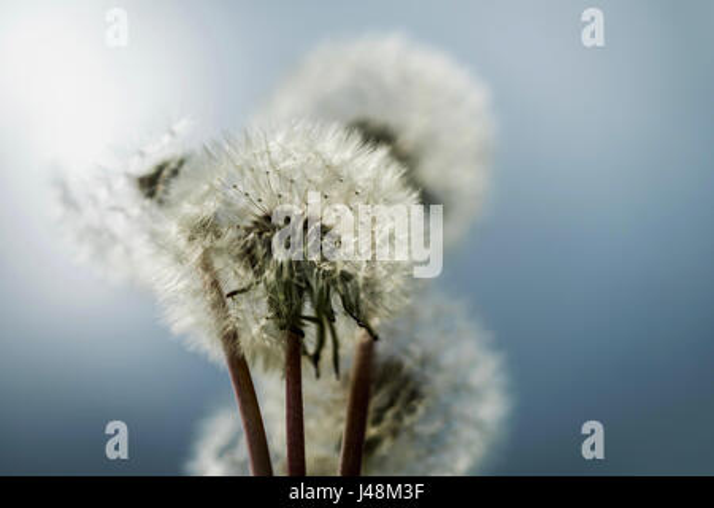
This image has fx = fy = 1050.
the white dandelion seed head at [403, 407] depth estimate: 18.1 centimetres
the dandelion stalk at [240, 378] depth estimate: 15.5 centimetres
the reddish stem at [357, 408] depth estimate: 16.7 centimetres
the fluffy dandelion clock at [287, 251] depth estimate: 15.0 centimetres
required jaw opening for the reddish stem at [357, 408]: 0.3 centimetres
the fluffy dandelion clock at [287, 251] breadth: 3.6 centimetres
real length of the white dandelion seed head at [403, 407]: 5.7 centimetres
